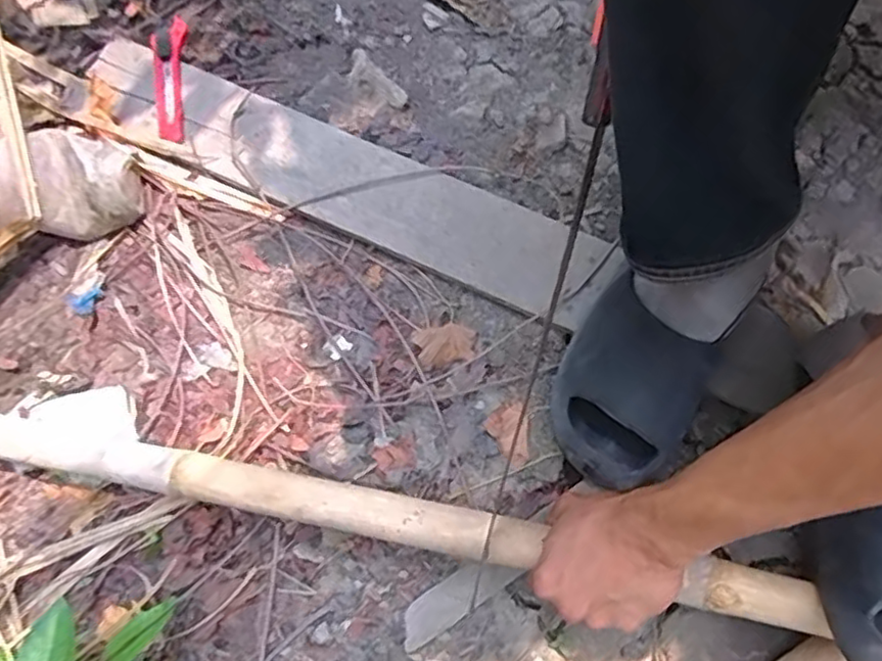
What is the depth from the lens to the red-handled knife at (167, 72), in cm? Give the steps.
Edges: (175, 16), (171, 142)
Physical size across the view ≈ 12.7 cm
Size in the image = sqrt((175 - 171)^2 + (142 - 16)^2) = 126 px
Focal length ≈ 670 px
Distance from the camera = focal length * physical size / size in the image = 670 * 12.7 / 126 = 67.5 cm
